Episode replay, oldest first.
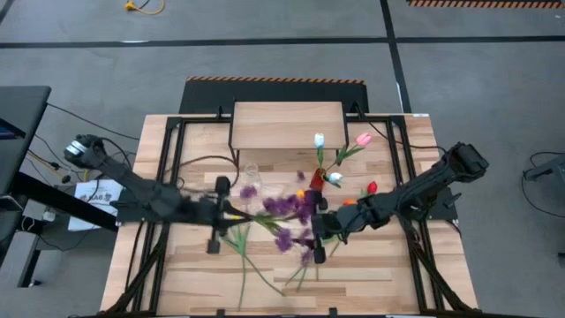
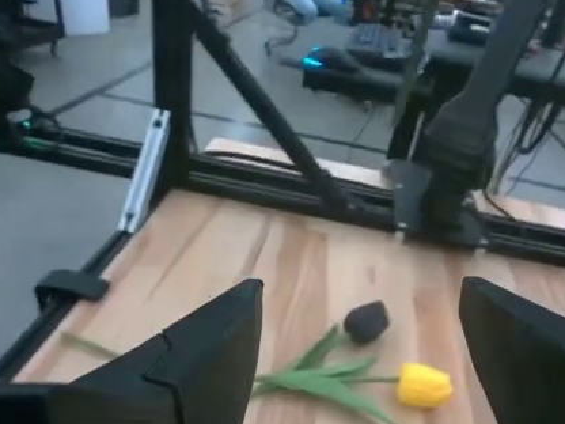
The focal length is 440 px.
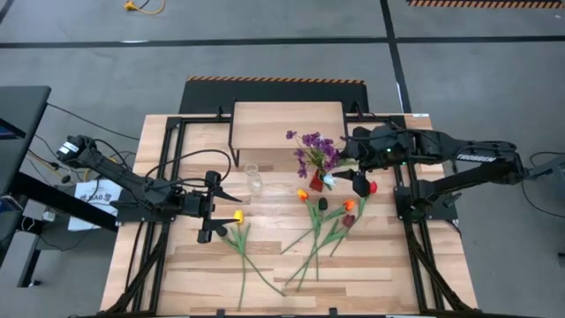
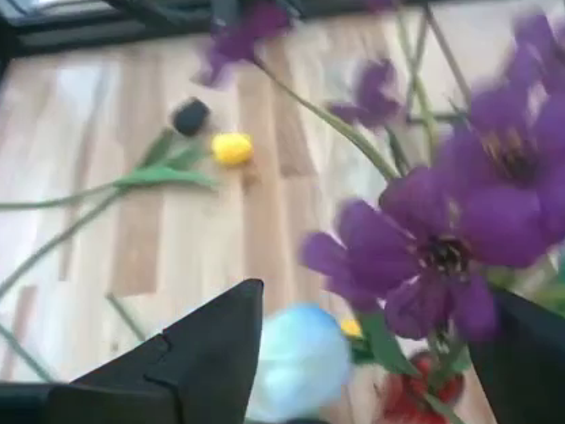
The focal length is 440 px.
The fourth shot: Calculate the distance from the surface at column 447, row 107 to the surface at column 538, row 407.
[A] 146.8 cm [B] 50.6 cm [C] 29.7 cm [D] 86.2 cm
B
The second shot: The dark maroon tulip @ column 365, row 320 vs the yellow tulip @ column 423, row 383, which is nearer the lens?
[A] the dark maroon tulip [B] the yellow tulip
B
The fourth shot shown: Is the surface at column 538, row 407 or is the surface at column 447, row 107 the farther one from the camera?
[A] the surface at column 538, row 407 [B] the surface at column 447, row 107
B
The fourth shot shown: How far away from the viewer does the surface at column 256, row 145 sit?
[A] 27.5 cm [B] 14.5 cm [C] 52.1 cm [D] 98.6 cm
C
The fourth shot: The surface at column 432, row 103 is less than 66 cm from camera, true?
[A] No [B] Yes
B
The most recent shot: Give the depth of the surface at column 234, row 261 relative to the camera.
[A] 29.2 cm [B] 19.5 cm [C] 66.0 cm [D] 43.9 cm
D
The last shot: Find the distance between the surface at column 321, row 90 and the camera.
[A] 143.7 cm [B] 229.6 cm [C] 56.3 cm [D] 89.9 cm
C
